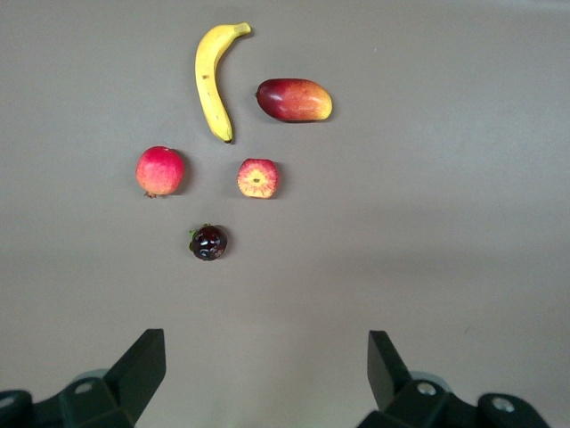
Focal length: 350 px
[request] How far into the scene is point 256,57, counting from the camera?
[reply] ~22.7 inches
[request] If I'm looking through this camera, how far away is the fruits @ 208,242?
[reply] ~22.7 inches
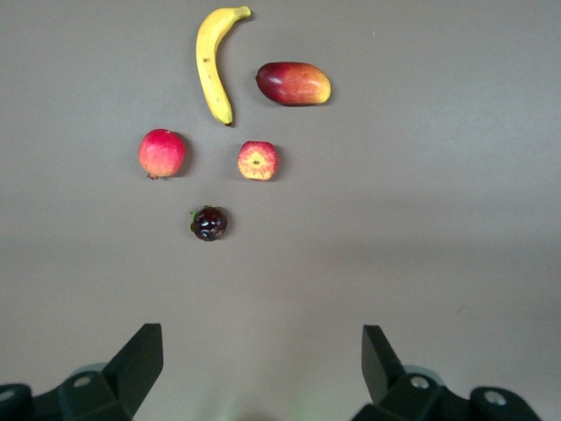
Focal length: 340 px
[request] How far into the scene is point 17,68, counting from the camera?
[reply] ~23.1 inches
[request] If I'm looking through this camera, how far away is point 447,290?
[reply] ~25.4 inches
